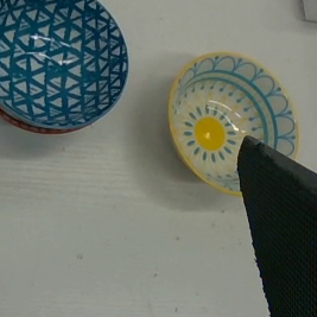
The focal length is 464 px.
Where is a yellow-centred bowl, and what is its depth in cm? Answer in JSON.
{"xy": [231, 116], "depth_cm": 43.2}
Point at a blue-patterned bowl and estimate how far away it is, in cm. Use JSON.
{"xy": [49, 52], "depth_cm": 38.3}
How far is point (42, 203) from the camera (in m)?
0.367
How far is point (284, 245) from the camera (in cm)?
10.5
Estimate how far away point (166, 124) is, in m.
0.421
